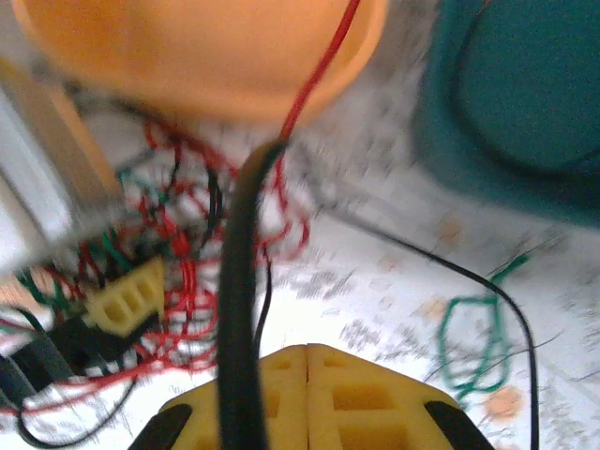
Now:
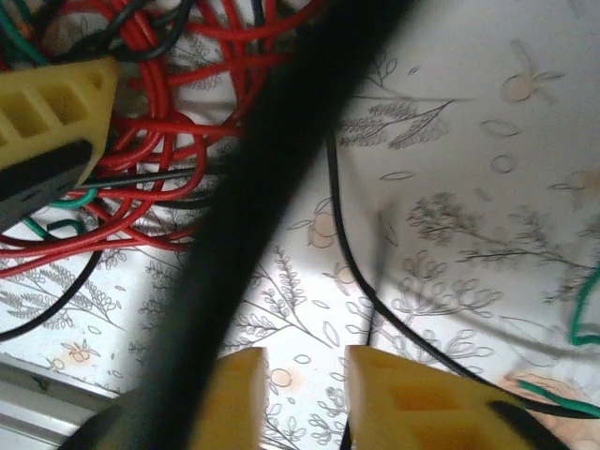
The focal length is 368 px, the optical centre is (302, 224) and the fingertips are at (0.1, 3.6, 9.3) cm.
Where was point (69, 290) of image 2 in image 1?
[118, 406]
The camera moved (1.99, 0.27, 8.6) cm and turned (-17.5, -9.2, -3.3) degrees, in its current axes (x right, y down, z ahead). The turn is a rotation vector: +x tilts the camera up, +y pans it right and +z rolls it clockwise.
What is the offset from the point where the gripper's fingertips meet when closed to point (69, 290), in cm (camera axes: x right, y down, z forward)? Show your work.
Same point in image 1: (118, 406)
Lens distortion: small
Corrected for the turn = (118, 406) rotated by (17.5, 9.2, 3.3) degrees = (194, 267)
Shift in x = 194 − 69 = 125 px
Pixels from centre = 194 − 302 = -108 px
Depth = (focal length × move right − pixels from centre × move ahead) ÷ shift = (368 × 1.99 − (-108) × 8.6) ÷ 125 = (732.32 − (-928.8)) ÷ 125 = 1661.12 ÷ 125 = 13.3 cm
Right of the camera = (x − centre x) × depth ÷ focal length = (69 − 302) × 13.3 ÷ 368 = -8.4 cm
Down from the camera = (y − centre y) × depth ÷ focal length = (290 − 224) × 13.3 ÷ 368 = 2.4 cm
Offset = (right, down, depth) − fingertips = (-8.4, 2.4, 13.3) − (0.1, 3.6, 9.3) = (-8.5, -1.2, 4.0) cm
Is that point where the fingertips would close? no
